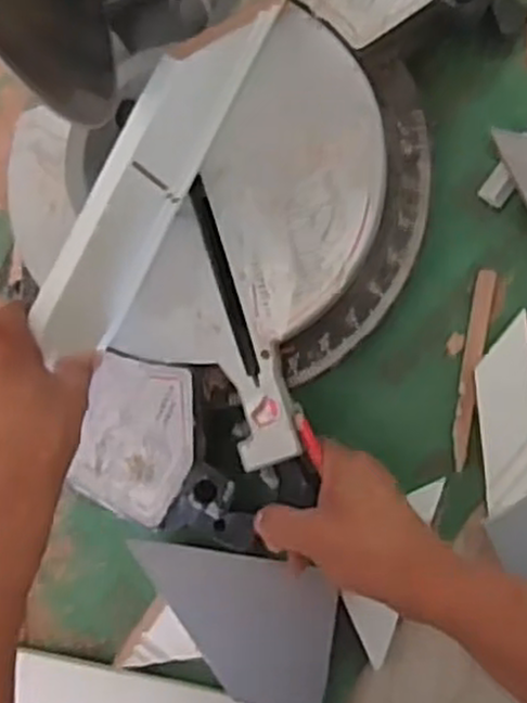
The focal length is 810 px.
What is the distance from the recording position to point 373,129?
0.519m

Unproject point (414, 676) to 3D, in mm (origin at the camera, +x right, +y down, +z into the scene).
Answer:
(107, 226, 566)

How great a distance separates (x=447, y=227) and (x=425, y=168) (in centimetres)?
6.1

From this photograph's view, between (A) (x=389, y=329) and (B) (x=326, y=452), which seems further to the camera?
(A) (x=389, y=329)

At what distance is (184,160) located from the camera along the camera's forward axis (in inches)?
20.00

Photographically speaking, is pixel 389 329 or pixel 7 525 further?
pixel 389 329

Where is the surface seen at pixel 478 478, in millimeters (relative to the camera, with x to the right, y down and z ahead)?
(154, 90, 565)

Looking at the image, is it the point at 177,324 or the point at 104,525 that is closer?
the point at 177,324

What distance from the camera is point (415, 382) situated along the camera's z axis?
0.584m

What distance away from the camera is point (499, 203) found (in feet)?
1.872

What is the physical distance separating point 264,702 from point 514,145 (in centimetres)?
42.3

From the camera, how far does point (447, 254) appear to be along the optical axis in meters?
0.581

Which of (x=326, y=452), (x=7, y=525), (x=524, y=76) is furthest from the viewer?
(x=524, y=76)

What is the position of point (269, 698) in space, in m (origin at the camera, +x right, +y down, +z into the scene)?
(0.006, 0.237, 0.565)

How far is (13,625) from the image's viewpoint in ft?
1.245

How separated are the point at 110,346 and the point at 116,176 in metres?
0.134

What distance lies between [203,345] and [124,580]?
20.9cm

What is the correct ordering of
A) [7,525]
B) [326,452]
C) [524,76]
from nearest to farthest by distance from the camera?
[7,525] < [326,452] < [524,76]

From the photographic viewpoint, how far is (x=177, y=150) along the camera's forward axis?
0.495 m

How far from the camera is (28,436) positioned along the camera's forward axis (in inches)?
16.11

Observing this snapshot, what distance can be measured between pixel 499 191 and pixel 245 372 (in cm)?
22.7

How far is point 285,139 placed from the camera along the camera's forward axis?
53.3cm

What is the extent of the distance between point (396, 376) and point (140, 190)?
0.232 metres
